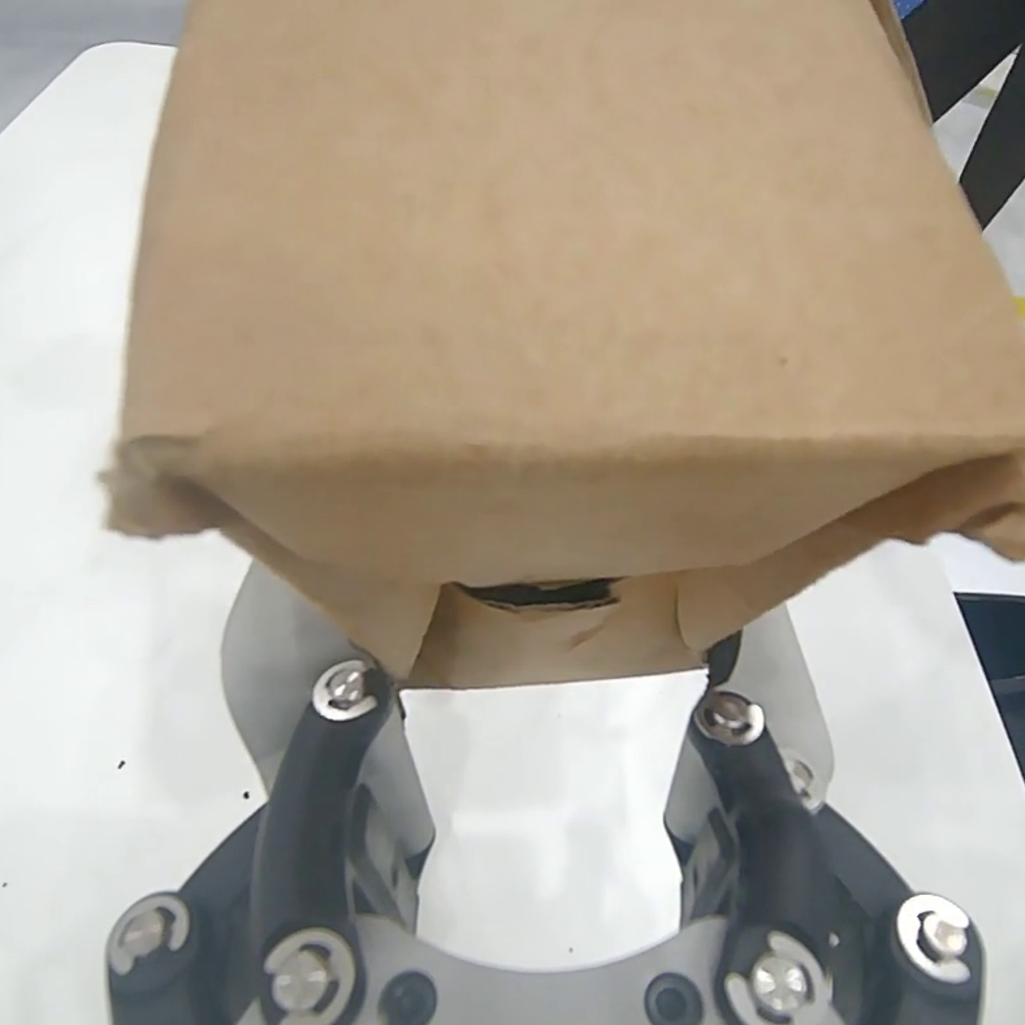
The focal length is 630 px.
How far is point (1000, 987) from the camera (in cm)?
22.3
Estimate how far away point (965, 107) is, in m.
2.411
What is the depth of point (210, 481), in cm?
4.0
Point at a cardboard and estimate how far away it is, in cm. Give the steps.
Location: (571, 294)
Opposite edges: (136, 284), (1009, 292)
Size in the image = √((1009 - 136)² + (292 - 284)²) = 873 px
Actual size ≈ 6.8 cm
Distance = focal length × actual size / size in the image = 630 × 6.8 / 873 = 4.9 cm
